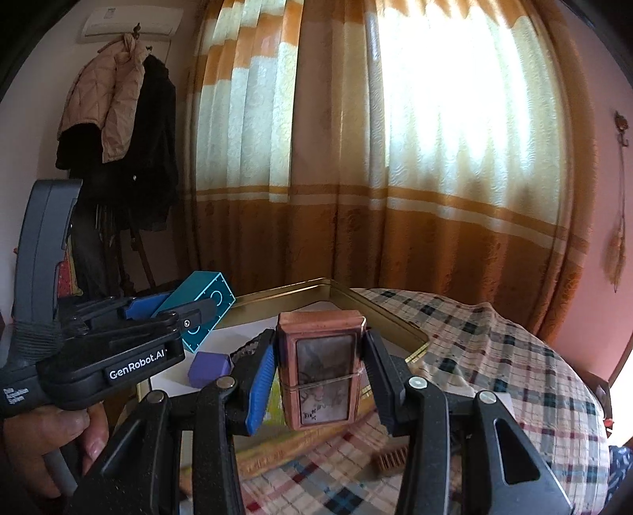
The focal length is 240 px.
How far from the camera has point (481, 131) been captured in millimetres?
458

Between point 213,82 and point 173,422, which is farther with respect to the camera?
point 213,82

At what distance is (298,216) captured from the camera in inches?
29.47

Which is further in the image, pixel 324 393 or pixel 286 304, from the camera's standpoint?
pixel 286 304

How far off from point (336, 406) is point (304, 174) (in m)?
0.702

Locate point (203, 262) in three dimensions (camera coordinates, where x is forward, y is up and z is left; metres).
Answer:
(1.390, 0.068, 0.721)

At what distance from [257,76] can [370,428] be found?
48.89 inches

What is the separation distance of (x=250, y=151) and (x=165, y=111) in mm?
554

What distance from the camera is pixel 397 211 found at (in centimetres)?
64.5

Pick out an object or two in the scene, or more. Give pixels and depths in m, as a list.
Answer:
- copper-coloured card box (321, 369): 0.109 m
- gold tin (380, 313): 0.303 m

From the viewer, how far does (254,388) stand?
7.5 centimetres

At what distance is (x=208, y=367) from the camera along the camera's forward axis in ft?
0.692

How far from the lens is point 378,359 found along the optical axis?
9.3 cm

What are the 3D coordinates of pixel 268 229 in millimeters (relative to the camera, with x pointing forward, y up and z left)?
(987, 179, 214)

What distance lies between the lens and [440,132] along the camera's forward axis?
1.701 ft

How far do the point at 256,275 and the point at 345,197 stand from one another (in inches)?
22.92

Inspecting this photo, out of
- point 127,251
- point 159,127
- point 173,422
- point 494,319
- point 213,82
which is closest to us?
point 173,422

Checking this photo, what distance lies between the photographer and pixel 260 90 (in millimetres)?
827
